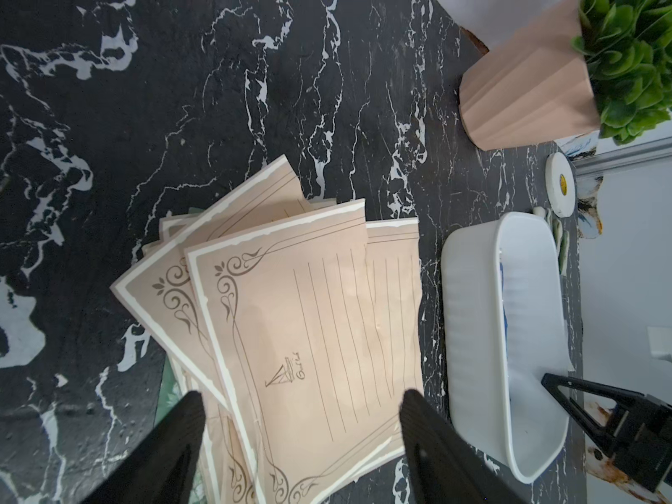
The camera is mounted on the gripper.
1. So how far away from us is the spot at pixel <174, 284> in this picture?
About 137mm.
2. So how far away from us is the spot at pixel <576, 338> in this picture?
About 630mm.
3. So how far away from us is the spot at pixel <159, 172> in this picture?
About 155mm.
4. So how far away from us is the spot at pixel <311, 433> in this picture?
About 193mm.
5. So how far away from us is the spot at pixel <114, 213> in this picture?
About 140mm.
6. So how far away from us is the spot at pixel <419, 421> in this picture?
About 93mm.
